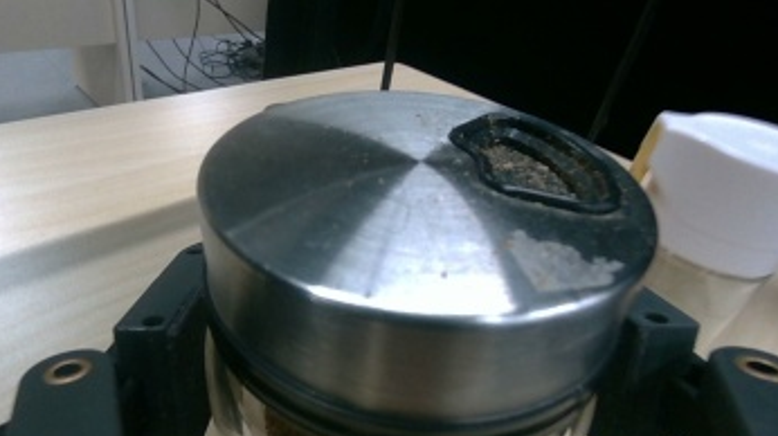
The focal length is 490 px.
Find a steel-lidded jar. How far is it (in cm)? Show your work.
Pixel: (430, 234)
Edges: (207, 287), (635, 287)
Size in the image = 635 − 207 = 428 px
Actual size ≈ 5.3 cm
Depth = focal length × actual size ÷ size in the image = 490 × 5.3 ÷ 428 = 6.1 cm
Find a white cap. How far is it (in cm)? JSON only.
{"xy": [734, 187], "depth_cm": 22.9}
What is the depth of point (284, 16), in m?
1.43
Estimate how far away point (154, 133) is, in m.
0.49
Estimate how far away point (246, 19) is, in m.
1.73
